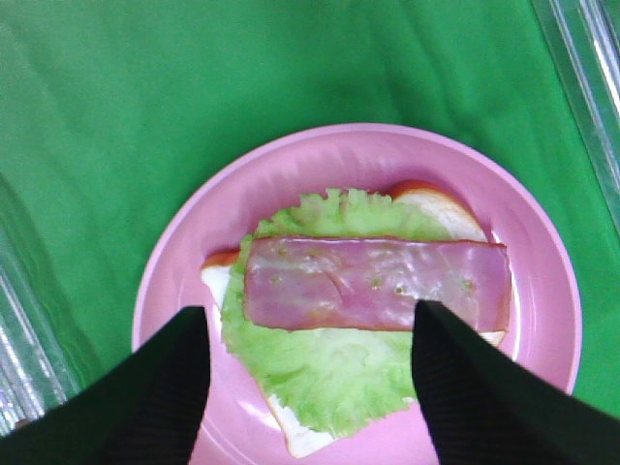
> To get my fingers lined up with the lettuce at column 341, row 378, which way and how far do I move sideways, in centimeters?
1.7cm right.
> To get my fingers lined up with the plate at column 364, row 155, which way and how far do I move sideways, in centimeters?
2.9cm right.
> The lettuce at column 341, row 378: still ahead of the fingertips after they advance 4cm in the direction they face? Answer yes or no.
Yes.
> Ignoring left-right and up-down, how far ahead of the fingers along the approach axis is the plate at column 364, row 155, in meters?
0.121m.
